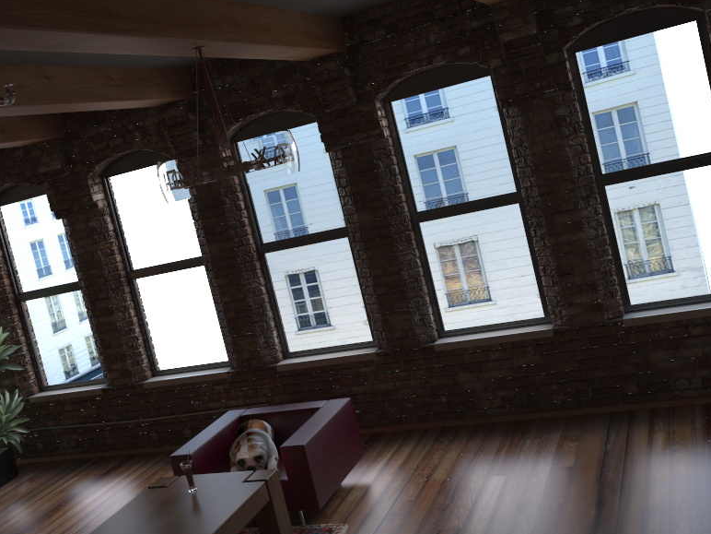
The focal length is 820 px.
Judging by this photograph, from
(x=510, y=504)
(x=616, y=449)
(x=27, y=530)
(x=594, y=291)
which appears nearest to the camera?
(x=510, y=504)

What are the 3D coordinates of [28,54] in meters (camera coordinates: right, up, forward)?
(-1.99, 1.29, 4.82)

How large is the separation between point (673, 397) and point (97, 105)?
4.72 meters

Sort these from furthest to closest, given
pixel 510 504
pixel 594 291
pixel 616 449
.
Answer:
pixel 594 291, pixel 616 449, pixel 510 504

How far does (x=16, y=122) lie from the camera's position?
6936mm

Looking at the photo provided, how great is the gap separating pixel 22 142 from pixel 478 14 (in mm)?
4089

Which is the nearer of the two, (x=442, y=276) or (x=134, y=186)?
(x=442, y=276)

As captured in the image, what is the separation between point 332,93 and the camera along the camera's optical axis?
6333 mm

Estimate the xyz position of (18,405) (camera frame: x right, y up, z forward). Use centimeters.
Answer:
(-336, -138, 812)

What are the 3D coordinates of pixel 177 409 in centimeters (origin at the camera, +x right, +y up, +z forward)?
(-168, -134, 774)

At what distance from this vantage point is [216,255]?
7.23m

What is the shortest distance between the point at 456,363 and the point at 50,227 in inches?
169

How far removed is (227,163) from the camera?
4.21 metres

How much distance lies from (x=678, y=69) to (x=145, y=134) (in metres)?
4.38

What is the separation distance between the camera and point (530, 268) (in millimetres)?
6443

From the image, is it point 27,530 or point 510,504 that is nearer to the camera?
point 510,504

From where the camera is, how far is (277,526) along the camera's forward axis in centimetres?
506

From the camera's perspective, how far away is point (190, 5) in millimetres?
4274

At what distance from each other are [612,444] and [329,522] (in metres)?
2.00

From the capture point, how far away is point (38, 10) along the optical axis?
319 cm

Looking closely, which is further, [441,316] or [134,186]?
[134,186]

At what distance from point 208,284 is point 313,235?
1195 mm

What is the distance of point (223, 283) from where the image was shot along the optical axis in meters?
7.27
